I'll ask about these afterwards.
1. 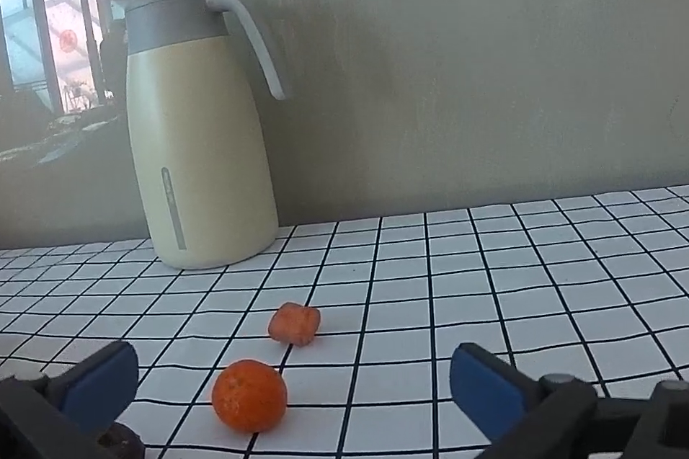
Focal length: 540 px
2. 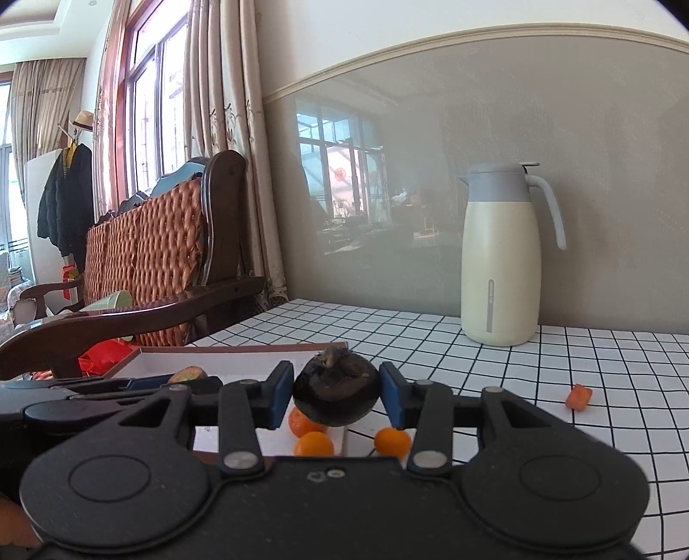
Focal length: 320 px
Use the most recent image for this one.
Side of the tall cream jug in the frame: right.
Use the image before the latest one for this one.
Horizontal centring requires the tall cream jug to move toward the right.
